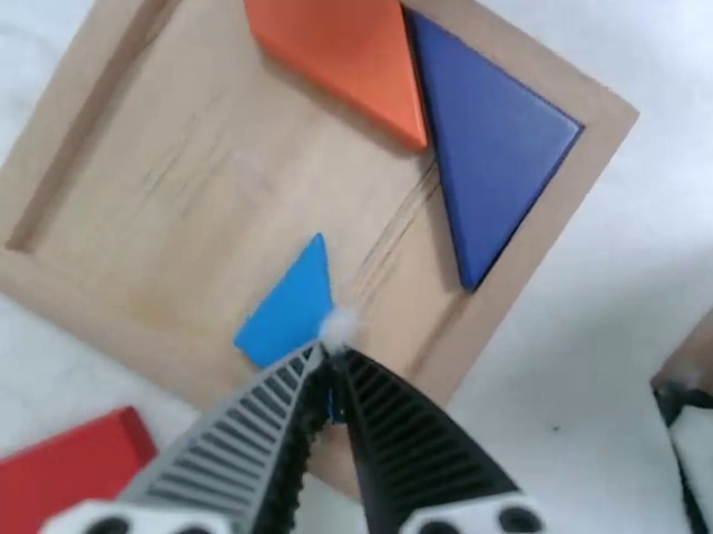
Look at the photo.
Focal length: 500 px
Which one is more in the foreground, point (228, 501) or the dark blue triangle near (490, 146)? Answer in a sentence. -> Point (228, 501) is in front.
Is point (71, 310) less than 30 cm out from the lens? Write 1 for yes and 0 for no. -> 1
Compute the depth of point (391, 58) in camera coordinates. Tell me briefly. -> Looks like 11.6 cm.
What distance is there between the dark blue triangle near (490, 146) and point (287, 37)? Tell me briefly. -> 5.3 cm
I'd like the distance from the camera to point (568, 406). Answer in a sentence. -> It's roughly 13.1 cm from the lens.
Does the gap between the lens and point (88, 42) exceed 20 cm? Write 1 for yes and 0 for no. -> 0
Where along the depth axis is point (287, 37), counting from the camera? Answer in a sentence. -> It's about 11.6 cm away.
